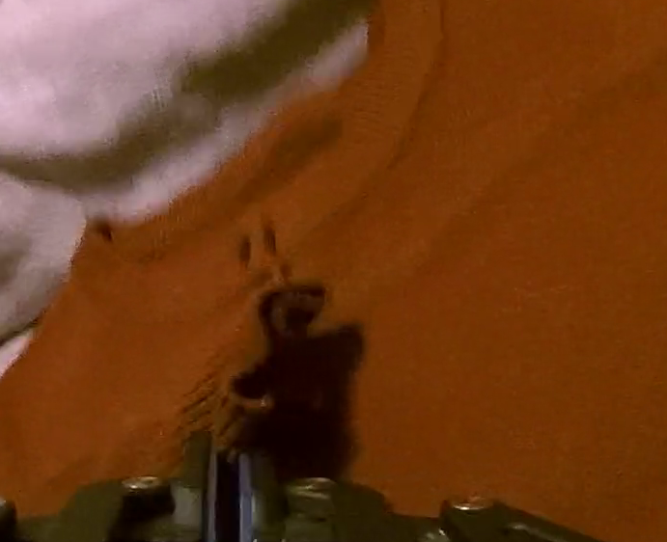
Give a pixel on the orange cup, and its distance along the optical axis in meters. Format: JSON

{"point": null, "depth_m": null}

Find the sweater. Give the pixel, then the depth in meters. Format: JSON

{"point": [650, 170], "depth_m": 0.157}

